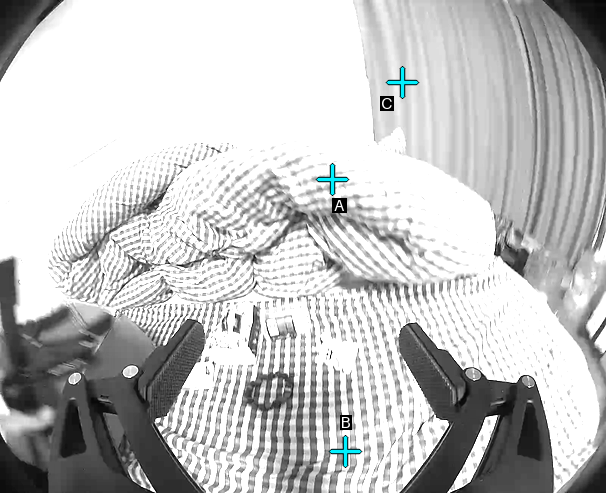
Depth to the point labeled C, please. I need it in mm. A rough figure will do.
From where the picture was taken, the point labeled C is about 1004 millimeters away.
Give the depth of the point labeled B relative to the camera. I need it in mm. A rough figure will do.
The camera is separated from the point labeled B by 230 millimeters.
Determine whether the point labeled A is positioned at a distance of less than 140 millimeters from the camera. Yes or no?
No
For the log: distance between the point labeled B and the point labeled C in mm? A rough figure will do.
The estimated distance from the point labeled C to the point labeled B is 1581 millimeters.
